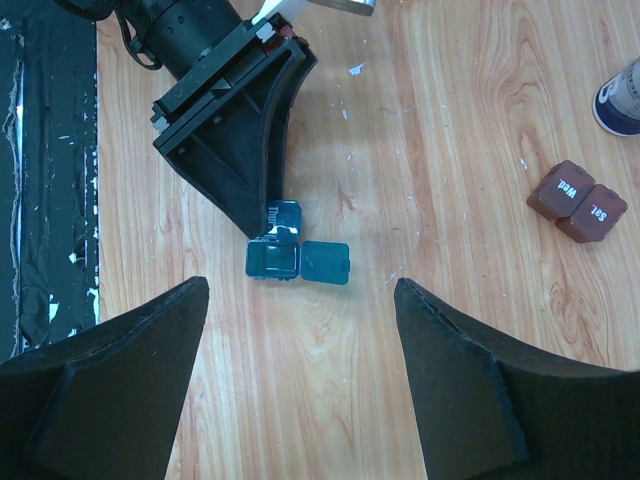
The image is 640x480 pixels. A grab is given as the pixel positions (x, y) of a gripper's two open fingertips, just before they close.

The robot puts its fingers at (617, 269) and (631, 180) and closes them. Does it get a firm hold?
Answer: No

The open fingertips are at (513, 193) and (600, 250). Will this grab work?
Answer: Yes

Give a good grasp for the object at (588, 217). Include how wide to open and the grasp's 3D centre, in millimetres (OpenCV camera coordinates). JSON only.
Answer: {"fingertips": [[529, 231], [607, 181]], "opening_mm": 77, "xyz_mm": [198, -25, 304]}

